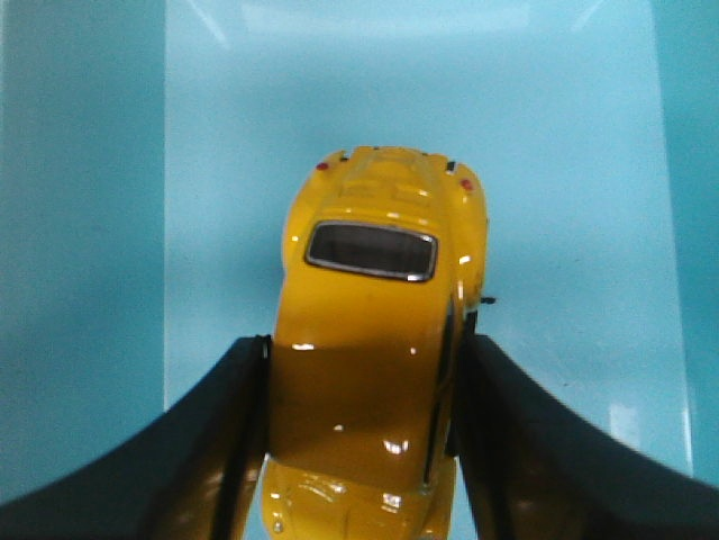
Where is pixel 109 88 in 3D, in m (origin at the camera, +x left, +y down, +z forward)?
(0.092, -0.058, 0.204)

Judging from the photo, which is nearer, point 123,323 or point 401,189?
point 401,189

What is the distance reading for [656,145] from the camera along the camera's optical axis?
0.239 metres

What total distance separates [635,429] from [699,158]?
11.2 cm

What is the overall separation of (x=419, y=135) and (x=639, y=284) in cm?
11.3

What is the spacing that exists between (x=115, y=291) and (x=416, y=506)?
14.2cm

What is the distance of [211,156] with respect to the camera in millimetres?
250

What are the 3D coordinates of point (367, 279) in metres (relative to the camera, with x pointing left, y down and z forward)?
(-0.001, 0.007, 0.108)

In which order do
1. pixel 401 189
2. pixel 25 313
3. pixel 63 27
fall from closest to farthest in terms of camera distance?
pixel 401 189, pixel 25 313, pixel 63 27

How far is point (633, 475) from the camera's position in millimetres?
67

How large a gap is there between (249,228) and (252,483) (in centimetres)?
15.4

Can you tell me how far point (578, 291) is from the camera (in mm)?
236

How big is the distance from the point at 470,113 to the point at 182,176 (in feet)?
0.433

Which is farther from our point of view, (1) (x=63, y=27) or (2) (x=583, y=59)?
(2) (x=583, y=59)

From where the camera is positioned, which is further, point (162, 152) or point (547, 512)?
point (162, 152)

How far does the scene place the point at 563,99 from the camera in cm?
24.3

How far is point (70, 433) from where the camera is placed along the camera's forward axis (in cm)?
17.3

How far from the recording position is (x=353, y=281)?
0.109 meters

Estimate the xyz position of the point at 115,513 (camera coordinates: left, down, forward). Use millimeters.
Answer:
(27, 29, 60)

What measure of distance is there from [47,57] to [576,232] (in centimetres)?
20.7

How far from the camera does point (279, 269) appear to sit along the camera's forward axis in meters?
0.244

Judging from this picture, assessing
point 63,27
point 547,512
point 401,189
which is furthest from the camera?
point 63,27

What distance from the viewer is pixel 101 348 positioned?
192 millimetres
